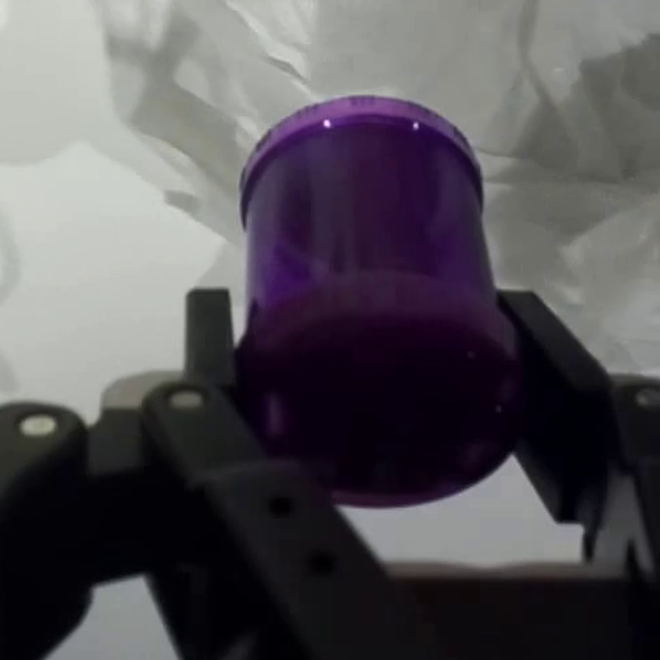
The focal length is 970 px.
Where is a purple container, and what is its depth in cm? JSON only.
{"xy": [374, 352], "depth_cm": 13.8}
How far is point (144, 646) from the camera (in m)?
0.564
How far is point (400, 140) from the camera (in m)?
0.169
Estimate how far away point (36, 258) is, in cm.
39.0
